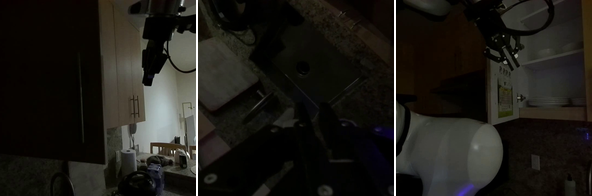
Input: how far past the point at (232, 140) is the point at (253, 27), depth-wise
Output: About 159 millimetres
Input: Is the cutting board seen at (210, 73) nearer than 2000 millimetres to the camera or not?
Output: Yes
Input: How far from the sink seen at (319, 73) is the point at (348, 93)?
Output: About 234 millimetres
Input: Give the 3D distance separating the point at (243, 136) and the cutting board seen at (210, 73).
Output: About 385 millimetres
